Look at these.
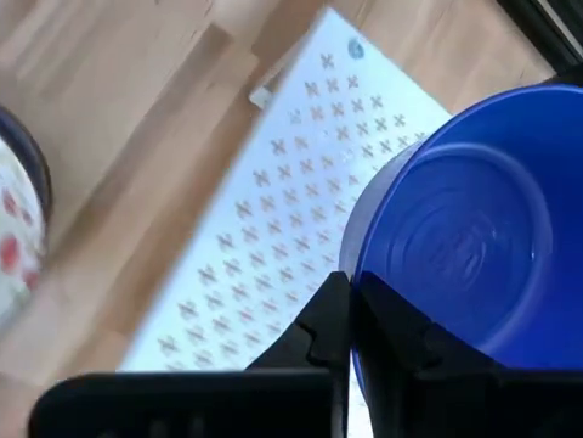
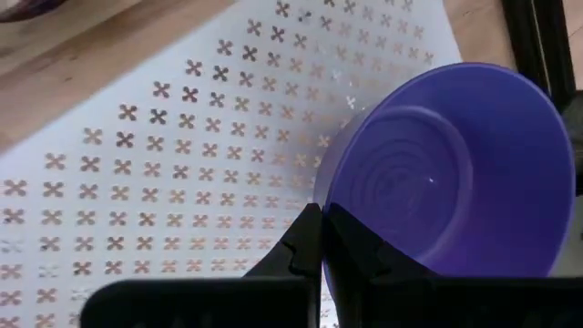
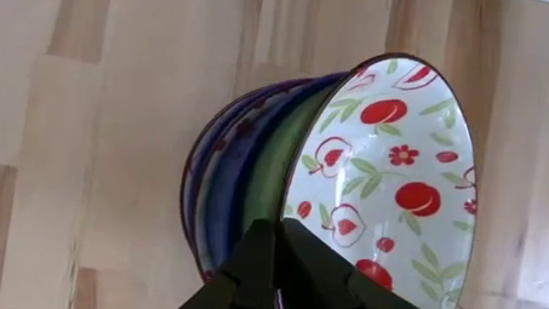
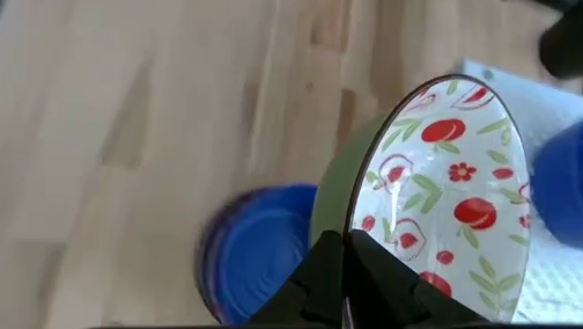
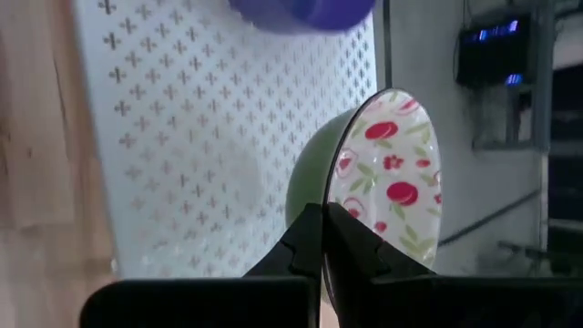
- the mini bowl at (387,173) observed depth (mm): 175
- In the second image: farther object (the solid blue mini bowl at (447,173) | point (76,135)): solid blue mini bowl at (447,173)
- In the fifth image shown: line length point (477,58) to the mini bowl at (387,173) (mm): 2886
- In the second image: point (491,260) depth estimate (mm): 150
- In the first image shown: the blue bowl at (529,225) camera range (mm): 154
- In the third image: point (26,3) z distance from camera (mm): 225
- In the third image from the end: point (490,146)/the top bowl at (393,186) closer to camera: top bowl at (393,186)
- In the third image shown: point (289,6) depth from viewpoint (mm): 263
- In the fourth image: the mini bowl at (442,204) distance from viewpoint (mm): 161
